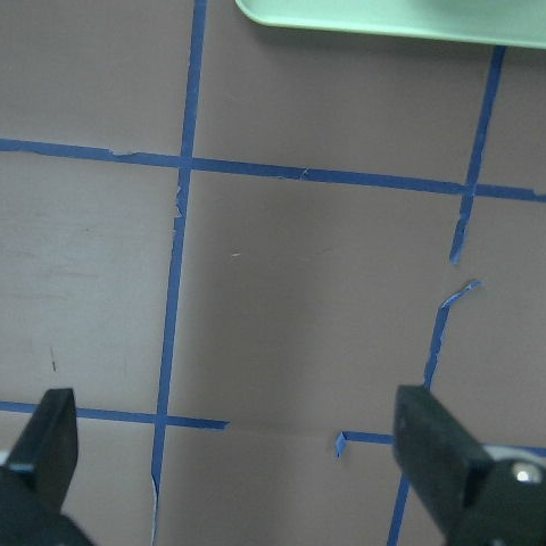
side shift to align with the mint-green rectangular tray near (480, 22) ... 20.4 centimeters to the right.
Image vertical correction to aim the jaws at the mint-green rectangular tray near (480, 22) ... Up.
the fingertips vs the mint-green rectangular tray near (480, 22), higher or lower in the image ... Lower.
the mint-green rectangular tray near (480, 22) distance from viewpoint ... 41.3 centimeters.
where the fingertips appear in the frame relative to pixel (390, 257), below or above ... Below.
